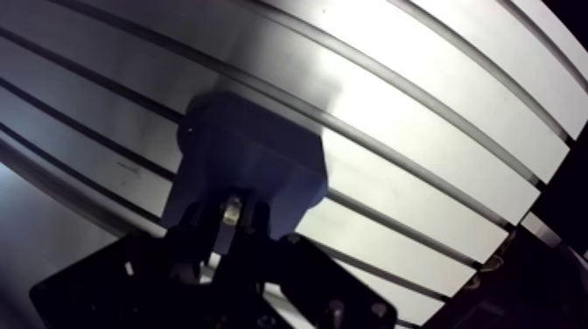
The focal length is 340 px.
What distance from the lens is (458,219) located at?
0.263m

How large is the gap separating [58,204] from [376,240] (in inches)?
11.97

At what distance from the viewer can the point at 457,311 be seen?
1594mm

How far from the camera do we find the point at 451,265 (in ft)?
0.934

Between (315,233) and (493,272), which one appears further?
(493,272)

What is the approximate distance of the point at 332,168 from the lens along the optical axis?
0.822ft

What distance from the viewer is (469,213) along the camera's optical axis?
0.851 feet

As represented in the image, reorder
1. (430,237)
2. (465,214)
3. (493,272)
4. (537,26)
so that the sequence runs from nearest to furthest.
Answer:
(537,26)
(465,214)
(430,237)
(493,272)

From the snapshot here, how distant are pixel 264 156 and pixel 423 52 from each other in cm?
13.4

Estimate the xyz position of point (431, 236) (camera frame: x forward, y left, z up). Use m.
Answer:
(0.271, -0.123, -0.055)

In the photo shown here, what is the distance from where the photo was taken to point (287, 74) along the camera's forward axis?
223 mm

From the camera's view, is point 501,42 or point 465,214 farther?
point 465,214

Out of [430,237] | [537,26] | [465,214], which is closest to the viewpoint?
[537,26]

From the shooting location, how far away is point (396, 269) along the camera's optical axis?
0.947ft

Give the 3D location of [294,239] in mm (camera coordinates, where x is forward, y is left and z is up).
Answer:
(127, -1, -25)

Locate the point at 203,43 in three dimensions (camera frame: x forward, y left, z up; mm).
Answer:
(216, 61, 91)

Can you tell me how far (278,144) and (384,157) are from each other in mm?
102

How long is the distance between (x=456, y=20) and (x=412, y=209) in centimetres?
15.2

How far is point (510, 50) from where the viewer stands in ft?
0.652

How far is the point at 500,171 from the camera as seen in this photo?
241mm

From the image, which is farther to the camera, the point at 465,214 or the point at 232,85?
the point at 465,214

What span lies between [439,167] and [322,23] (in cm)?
14.0

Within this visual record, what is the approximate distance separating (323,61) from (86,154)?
218mm
